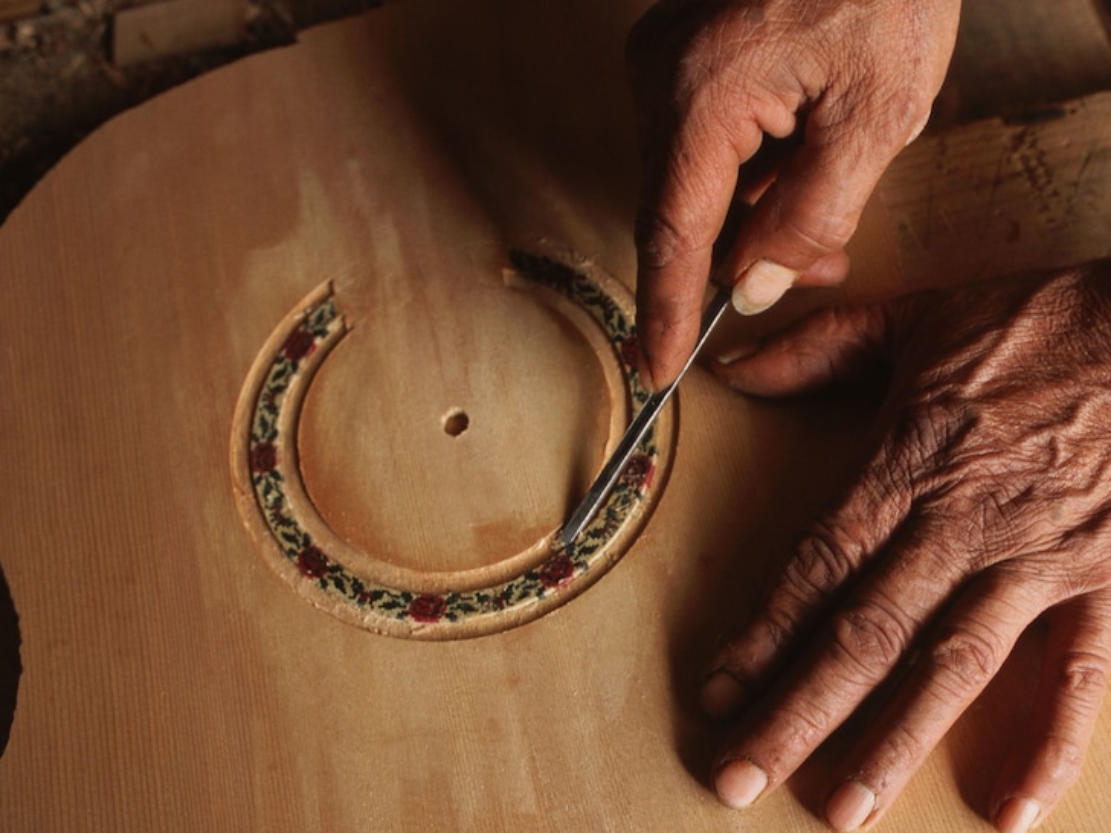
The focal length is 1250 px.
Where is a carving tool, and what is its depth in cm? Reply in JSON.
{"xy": [640, 426], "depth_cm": 36.4}
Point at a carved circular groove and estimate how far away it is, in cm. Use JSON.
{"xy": [388, 582], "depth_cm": 36.1}
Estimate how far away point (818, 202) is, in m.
0.35
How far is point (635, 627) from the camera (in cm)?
35.3
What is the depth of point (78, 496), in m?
0.37
